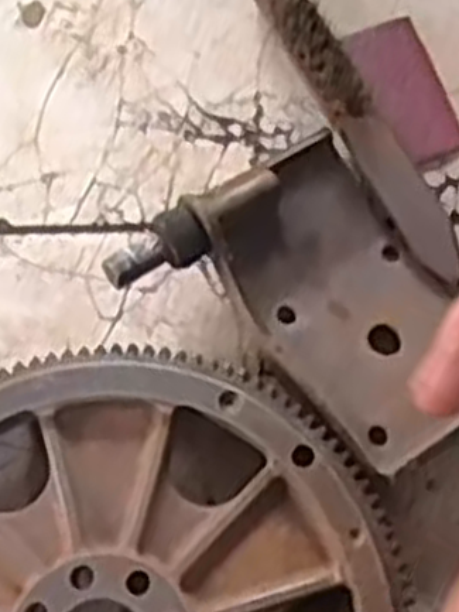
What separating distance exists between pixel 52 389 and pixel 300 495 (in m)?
0.148

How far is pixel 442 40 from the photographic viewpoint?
70.0cm

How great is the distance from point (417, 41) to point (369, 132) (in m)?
0.088

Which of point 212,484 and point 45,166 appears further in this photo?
point 45,166

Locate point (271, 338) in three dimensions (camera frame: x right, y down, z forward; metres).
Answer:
(0.025, 0.019, 0.626)

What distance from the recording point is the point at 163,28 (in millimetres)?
717

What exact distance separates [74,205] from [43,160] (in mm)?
37

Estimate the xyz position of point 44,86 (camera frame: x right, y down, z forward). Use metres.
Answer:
(-0.118, -0.141, 0.704)

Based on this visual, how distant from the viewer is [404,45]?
700 millimetres

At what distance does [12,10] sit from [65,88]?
0.066m

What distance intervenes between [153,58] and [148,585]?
0.338 metres

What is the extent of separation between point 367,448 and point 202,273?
15.3cm

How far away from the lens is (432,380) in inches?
7.87

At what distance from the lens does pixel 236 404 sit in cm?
59.4

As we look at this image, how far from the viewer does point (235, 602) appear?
573 mm

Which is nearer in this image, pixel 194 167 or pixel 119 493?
pixel 119 493

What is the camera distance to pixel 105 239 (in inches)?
26.61

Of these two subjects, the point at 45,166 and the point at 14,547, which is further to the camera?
the point at 45,166

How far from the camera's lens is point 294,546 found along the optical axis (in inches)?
22.94

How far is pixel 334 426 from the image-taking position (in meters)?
0.600

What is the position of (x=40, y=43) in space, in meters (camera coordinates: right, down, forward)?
(-0.123, -0.171, 0.712)
